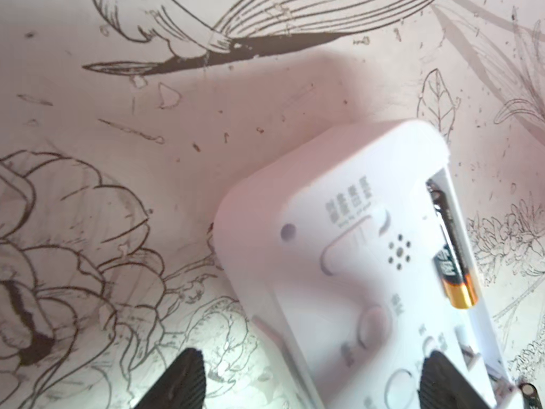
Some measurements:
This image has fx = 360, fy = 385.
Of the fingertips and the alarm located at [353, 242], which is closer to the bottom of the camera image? The fingertips are closer to the bottom edge than the alarm located at [353, 242].
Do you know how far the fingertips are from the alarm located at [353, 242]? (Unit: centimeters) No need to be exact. The alarm located at [353, 242] is 3 cm away.
